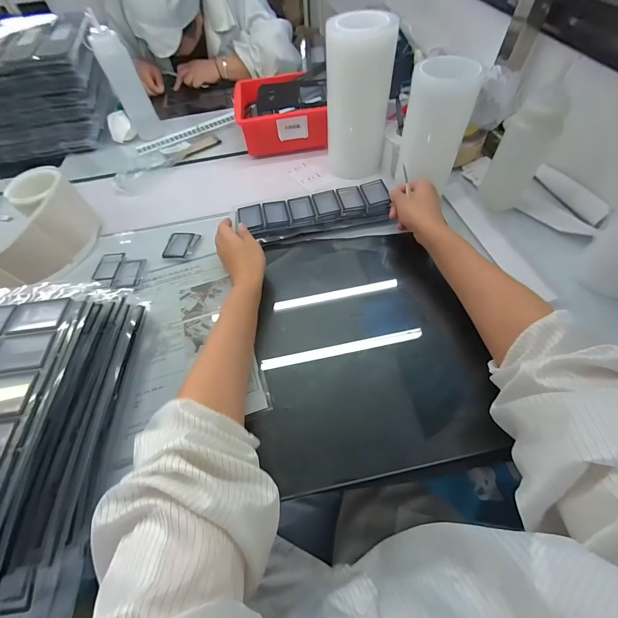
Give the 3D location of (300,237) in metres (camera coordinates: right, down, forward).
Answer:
(-0.015, -0.131, 0.531)

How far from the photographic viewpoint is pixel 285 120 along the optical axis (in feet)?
2.07

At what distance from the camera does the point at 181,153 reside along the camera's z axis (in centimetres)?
70.4

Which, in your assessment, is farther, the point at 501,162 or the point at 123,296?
the point at 501,162

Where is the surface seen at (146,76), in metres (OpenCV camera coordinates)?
(-0.487, -0.693, 0.865)

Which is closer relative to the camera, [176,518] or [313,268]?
[176,518]

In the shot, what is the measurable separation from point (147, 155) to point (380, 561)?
2.870 feet

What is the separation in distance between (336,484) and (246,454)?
0.15 meters

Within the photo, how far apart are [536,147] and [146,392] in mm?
688

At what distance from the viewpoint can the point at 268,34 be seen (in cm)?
85.4

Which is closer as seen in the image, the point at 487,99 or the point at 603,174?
the point at 603,174

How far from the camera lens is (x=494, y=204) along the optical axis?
526mm

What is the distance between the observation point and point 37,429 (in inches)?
10.77

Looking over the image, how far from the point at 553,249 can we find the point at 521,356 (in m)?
0.28

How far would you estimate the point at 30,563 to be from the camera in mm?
249

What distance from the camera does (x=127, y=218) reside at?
0.68m

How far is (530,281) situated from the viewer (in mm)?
436

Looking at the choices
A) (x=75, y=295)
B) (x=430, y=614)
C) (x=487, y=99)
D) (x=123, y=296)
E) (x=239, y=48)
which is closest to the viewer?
(x=430, y=614)

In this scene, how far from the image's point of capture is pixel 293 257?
51.4 centimetres

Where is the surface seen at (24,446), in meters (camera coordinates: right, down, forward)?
(-0.257, 0.124, 0.262)

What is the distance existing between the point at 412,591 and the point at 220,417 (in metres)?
0.22

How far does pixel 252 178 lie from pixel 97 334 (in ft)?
1.61

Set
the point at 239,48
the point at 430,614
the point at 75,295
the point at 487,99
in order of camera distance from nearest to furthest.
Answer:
the point at 430,614, the point at 75,295, the point at 487,99, the point at 239,48
